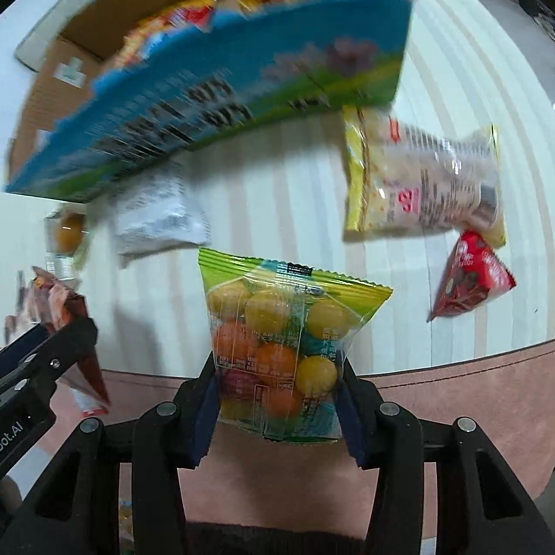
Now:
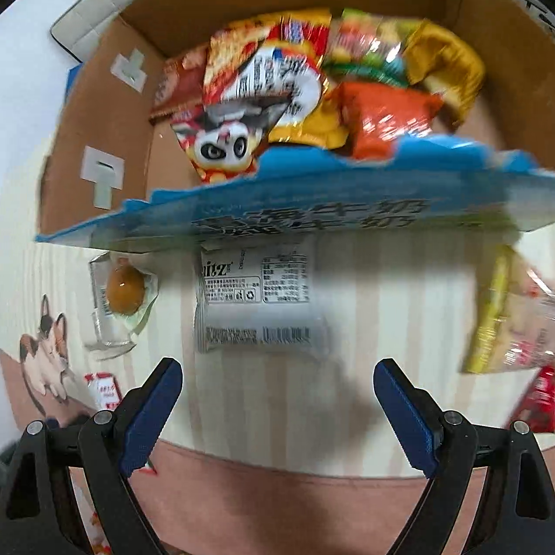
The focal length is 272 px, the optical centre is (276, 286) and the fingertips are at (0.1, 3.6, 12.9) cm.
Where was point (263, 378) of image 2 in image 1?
[165, 280]
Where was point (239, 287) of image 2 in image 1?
[135, 197]
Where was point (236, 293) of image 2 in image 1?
[133, 202]
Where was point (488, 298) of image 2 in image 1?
[349, 158]
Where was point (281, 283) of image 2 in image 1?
[161, 186]
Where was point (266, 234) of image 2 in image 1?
[156, 157]
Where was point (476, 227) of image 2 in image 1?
[320, 106]
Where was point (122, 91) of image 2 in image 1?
[64, 89]
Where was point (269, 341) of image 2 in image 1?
[156, 234]
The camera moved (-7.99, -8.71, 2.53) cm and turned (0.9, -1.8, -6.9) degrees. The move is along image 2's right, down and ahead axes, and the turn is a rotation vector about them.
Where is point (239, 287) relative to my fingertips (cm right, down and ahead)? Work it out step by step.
In image 1: (135, 197)
Lens distortion: too large to triangulate
Depth ≈ 19.4 cm
Right of the camera = (x − centre x) × depth ÷ focal length = (239 − 276) × 19.4 ÷ 272 = -2.6 cm
Down from the camera = (y − centre y) × depth ÷ focal length = (287 − 286) × 19.4 ÷ 272 = 0.1 cm
From the fingertips = (right, down, depth) − fingertips = (-2.6, 0.1, 19.4) − (0.1, 3.6, 12.9) = (-2.7, -3.5, 6.5) cm
Between the fingers? no
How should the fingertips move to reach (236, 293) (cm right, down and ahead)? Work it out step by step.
In image 1: (133, 202)
Lens distortion: too large to triangulate
Depth ≈ 19.4 cm
Right of the camera = (x − centre x) × depth ÷ focal length = (236 − 276) × 19.4 ÷ 272 = -2.9 cm
Down from the camera = (y − centre y) × depth ÷ focal length = (293 − 286) × 19.4 ÷ 272 = 0.5 cm
From the fingertips = (right, down, depth) − fingertips = (-2.9, 0.5, 19.4) − (0.1, 3.6, 12.9) = (-3.0, -3.1, 6.5) cm
Between the fingers? no
